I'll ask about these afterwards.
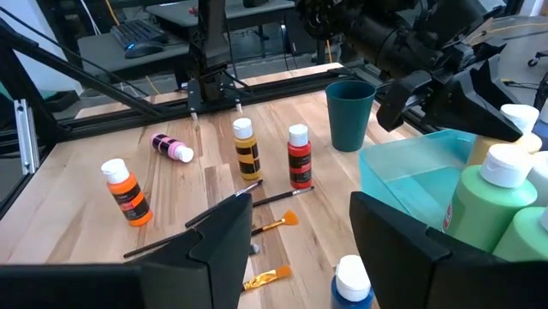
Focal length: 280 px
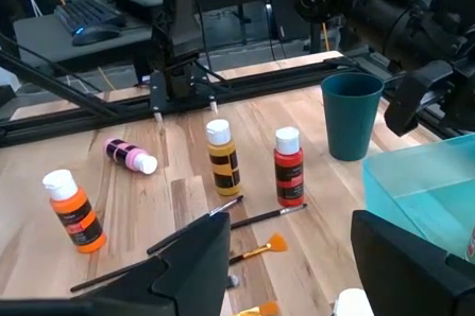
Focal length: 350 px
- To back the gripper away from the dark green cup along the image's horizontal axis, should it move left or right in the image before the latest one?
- left
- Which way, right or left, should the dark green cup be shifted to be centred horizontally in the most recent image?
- left
